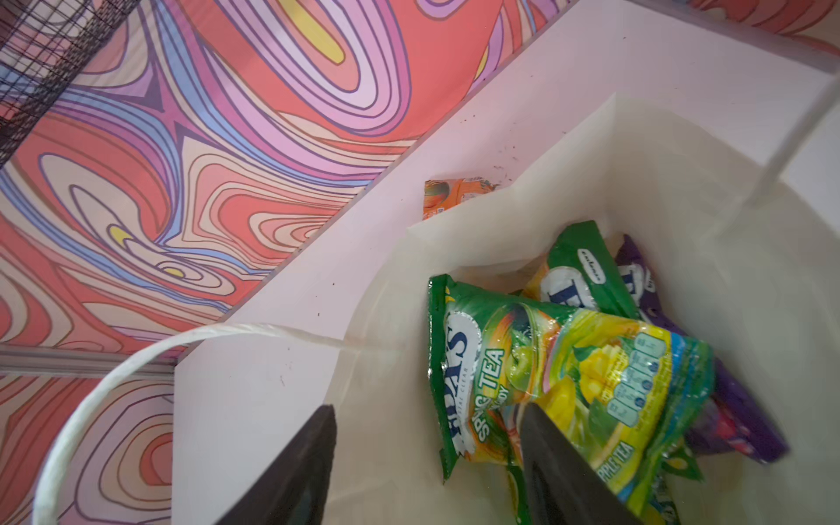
Input: what's the side-to-side gap from the fingers to the purple packet near column 745, row 409
Use cm. A rough figure will do.
Output: 15 cm right
Input: Is the green packet near column 523, row 363 to the gripper's left or to its right?
Output: right
Input: How far in front of the tool tip does the green packet near column 523, row 363 sit along the gripper's axis, ignoring sideways offset? Use cm. A rough figure will do.
Output: 7 cm
